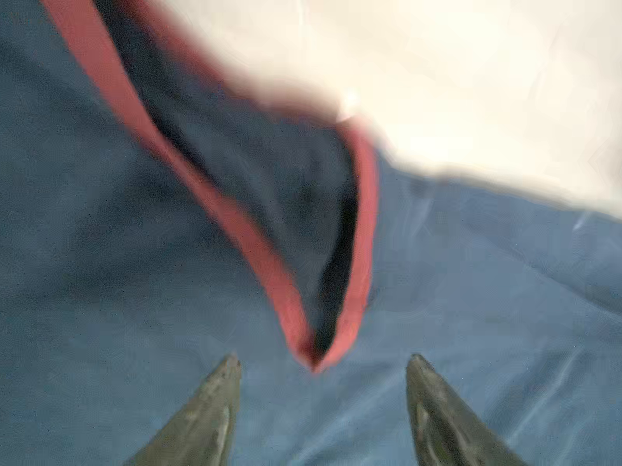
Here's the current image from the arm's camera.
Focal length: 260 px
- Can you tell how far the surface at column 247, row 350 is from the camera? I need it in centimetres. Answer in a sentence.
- The camera sees the surface at column 247, row 350 at a depth of 15 cm.
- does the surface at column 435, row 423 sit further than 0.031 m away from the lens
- Yes
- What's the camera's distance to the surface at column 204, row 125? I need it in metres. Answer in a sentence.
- Seen from the camera, the surface at column 204, row 125 lies at a depth of 0.14 m.
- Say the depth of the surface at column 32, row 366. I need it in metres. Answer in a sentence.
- The distance between the lens and the surface at column 32, row 366 is 0.13 m.
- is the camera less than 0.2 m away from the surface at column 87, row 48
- Yes
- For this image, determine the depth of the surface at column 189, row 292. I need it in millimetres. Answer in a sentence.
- The depth of the surface at column 189, row 292 is 145 mm.
